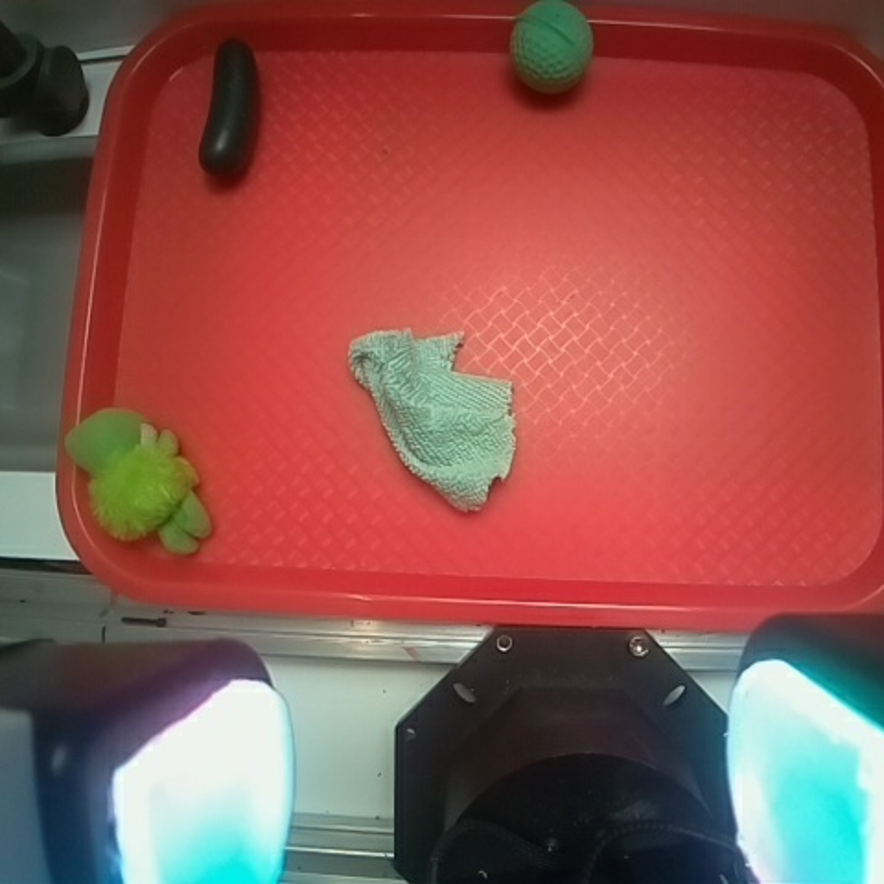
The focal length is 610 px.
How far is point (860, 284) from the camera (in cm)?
29.9
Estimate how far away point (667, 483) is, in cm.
29.2
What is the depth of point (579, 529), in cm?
29.1
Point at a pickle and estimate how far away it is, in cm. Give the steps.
Pixel: (227, 109)
Opposite edges: (210, 107), (259, 116)
Apparent size = sqrt((259 - 210)^2 + (116 - 107)^2) = 50 px
True size ≈ 2.4 cm
Depth = focal length * true size / apparent size = 610 * 2.4 / 50 = 29.3 cm
